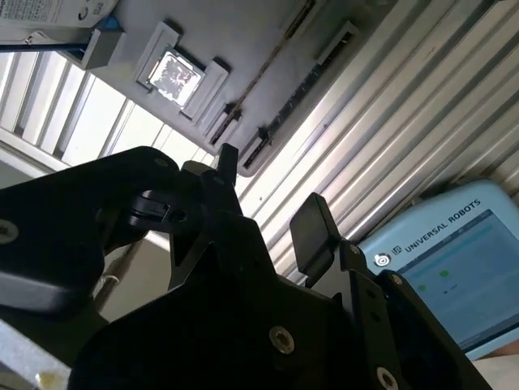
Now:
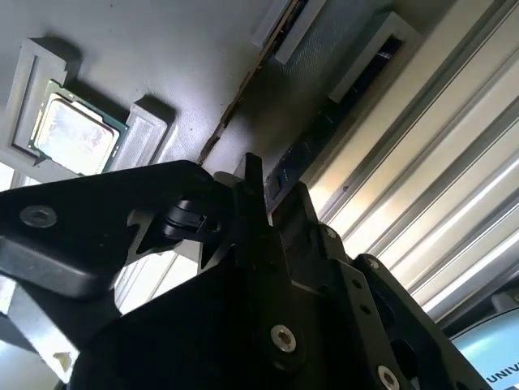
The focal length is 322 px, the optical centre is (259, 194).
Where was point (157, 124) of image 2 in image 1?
[222, 72]
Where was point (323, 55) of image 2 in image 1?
[315, 41]
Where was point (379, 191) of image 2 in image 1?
[344, 125]
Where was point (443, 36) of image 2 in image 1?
[379, 35]
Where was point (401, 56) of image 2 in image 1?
[354, 44]
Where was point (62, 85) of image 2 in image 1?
[173, 47]
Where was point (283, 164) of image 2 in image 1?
[289, 102]
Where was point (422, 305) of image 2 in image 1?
[370, 207]
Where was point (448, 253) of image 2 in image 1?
[386, 169]
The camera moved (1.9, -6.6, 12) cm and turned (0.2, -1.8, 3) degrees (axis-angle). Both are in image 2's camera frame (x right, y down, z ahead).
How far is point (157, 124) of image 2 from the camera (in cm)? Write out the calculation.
In image 1: (222, 72)
Lens distortion: small
Corrected for the turn = (222, 72) rotated by (-0.2, 1.8, -3) degrees = (226, 76)
Shift in x = 226 - 157 = 69 px
Pixels from centre = 226 - 259 = -33 px
Depth = (focal length · move right - pixels from centre · move ahead) / shift = (322 · 1.9 - (-33) · 12) / 69 = (611.8 - (-396)) / 69 = 1007.8 / 69 = 14.6 cm
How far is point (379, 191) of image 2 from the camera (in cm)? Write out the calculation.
In image 1: (344, 125)
Lens distortion: small
Corrected for the turn = (344, 125) rotated by (-0.2, 1.8, -3) degrees = (351, 121)
Shift in y = 121 - 191 = -70 px
Pixels from centre = 121 - 194 = -73 px
Depth = (focal length · move down - pixels from centre · move ahead) / shift = (322 · (-6.6) - (-73) · 12) / (-70) = (-2125.2 - (-876)) / (-70) = -1249.2 / (-70) = 17.8 cm
